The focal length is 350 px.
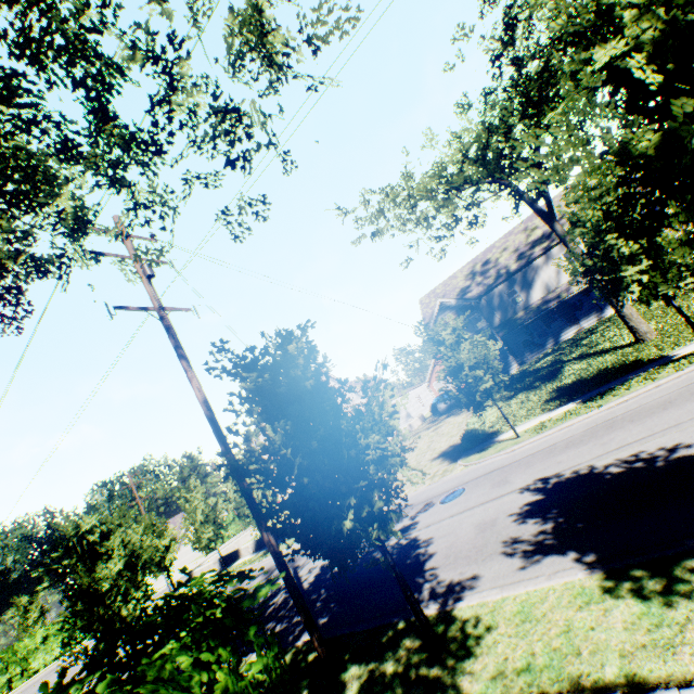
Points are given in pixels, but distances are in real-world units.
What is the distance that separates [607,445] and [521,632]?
6629 mm

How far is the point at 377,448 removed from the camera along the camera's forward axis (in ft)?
20.9

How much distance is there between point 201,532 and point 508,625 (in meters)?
25.1

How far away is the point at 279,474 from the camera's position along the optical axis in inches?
230

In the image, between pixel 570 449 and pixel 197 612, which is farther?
pixel 570 449

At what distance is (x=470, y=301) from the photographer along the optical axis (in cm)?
3008

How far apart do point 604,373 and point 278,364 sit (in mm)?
16951

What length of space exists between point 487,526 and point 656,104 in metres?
9.09

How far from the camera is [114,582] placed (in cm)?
1165

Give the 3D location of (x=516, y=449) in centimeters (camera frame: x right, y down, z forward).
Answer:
(684, 413, 1399)

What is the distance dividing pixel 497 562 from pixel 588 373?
1416 centimetres

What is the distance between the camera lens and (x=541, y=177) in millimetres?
4055

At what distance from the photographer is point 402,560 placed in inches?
400

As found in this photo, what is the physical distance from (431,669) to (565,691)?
7.15 ft

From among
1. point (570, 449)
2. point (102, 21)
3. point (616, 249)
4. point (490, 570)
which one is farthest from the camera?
point (616, 249)

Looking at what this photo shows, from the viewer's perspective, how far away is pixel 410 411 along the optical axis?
43.3 m

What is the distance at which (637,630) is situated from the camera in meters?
4.16

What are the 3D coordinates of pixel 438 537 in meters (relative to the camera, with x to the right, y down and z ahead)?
(2.70, 5.61, 10.23)

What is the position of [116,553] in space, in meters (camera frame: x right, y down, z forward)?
(-8.11, 7.27, 12.22)

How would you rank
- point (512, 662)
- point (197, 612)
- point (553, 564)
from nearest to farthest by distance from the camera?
1. point (197, 612)
2. point (512, 662)
3. point (553, 564)

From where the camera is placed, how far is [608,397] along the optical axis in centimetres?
1307

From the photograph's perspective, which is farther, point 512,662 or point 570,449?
point 570,449
